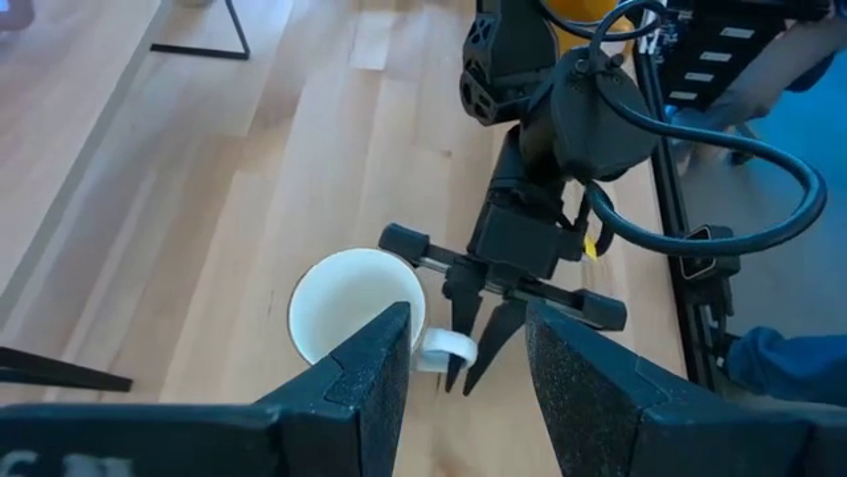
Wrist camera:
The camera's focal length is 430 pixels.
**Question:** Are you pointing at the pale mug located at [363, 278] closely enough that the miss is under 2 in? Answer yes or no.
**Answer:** no

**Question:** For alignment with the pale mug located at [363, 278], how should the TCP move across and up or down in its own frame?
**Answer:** left: 2.2 in / down: 2.7 in

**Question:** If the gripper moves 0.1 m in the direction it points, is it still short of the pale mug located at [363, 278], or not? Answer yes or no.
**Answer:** yes

